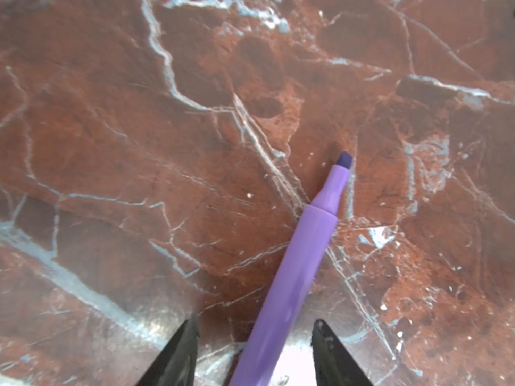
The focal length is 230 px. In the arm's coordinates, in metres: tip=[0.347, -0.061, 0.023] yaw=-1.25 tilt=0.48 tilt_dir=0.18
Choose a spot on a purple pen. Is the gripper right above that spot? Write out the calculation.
Purple pen: at (297, 268)
Going straight down, the gripper lands at: (251, 326)
Offset right in the image: about 0.020 m
Offset up in the image: about 0.024 m
Image right, in the arm's axes = (cos(yaw), sin(yaw)) = (cos(-1.25), sin(-1.25)) = (0.315, -0.949)
Image up, in the arm's axes = (-sin(yaw), cos(yaw)) = (0.949, 0.315)
Move = offset right * image right + offset up * image up = 0.020 * (0.315, -0.949) + 0.024 * (0.949, 0.315) = (0.029, -0.011) m
Target = tip + move = (0.347, -0.061) + (0.029, -0.011) = (0.376, -0.072) m
Length of the move = sqrt(0.029^2 + (-0.011)^2) = 0.031 m
Lined up (within 0.02 m)? 0.031 >= 0.02, so no
